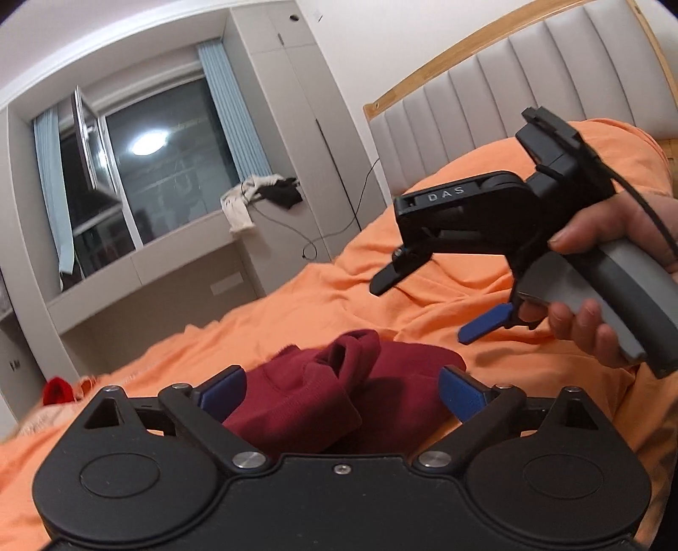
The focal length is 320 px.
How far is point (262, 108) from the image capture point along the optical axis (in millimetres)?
1920

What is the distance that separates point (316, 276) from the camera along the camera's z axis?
718mm

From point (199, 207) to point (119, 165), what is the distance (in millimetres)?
888

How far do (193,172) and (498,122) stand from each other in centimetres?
243.7

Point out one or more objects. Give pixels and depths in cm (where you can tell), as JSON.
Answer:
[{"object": "orange bed sheet", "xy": [297, 305]}, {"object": "dark red garment", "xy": [339, 399]}, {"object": "padded headboard", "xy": [509, 85], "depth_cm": 82.4}]

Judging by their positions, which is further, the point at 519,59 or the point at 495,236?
the point at 519,59

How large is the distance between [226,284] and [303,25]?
215.4 centimetres

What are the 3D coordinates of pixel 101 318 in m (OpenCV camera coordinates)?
(-1.855, 0.186, 1.833)

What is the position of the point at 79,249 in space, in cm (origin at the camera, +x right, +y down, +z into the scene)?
(-218.5, -36.2, 185.5)

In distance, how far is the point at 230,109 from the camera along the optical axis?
82.78 inches

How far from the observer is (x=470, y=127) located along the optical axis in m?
1.067

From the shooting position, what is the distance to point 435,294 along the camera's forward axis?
0.485 meters

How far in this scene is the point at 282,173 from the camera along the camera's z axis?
6.956 feet

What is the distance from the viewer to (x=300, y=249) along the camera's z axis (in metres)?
1.979

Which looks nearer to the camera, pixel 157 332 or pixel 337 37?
pixel 337 37

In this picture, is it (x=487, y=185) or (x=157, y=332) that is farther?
(x=157, y=332)

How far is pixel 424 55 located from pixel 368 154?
0.930 meters

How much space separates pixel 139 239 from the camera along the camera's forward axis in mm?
2087
